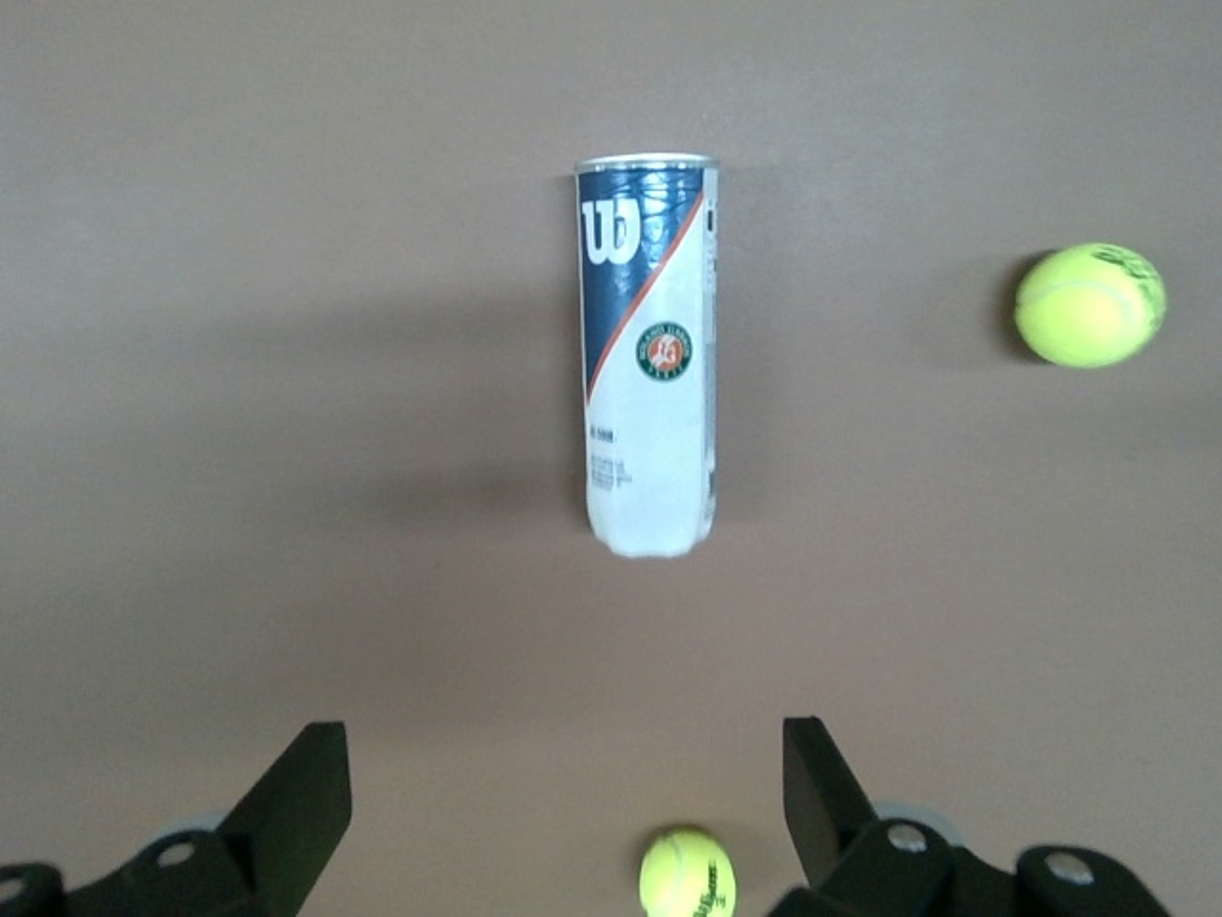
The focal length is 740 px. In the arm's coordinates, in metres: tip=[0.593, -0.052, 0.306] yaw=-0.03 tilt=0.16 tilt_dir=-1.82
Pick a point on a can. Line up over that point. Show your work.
Can: pixel (646, 205)
Going straight down, the gripper lands at: (605, 452)
Error right in the image ≈ 0.022 m
Error up in the image ≈ 0.126 m
Image right, in the arm's axes = (cos(yaw), sin(yaw)) = (cos(-0.03), sin(-0.03)) = (1.000, -0.030)
Image up, in the arm's axes = (-sin(yaw), cos(yaw)) = (0.030, 1.000)
Move = error right · image right + error up · image up = 0.022 · (1.000, -0.030) + 0.126 · (0.030, 1.000) = (0.026, 0.125) m
Target = tip + move = (0.593, -0.052) + (0.026, 0.125) = (0.619, 0.073) m
Length of the move = √(0.026² + 0.125²) = 0.128 m
Lined up before moving (within 0.02 m)? 0.128 ≥ 0.02, so no
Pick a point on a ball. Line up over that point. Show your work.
Ball: pixel (1093, 300)
Going straight down, the gripper lands at: (605, 452)
Error right in the image ≈ 0.253 m
Error up in the image ≈ 0.078 m
Image right, in the arm's axes = (cos(yaw), sin(yaw)) = (cos(-0.03), sin(-0.03)) = (1.000, -0.030)
Image up, in the arm's axes = (-sin(yaw), cos(yaw)) = (0.030, 1.000)
Move = error right · image right + error up · image up = 0.253 · (1.000, -0.030) + 0.078 · (0.030, 1.000) = (0.255, 0.070) m
Target = tip + move = (0.593, -0.052) + (0.255, 0.070) = (0.848, 0.018) m
Length of the move = √(0.255² + 0.070²) = 0.264 m
Lined up before moving (within 0.02 m)? 0.264 ≥ 0.02, so no
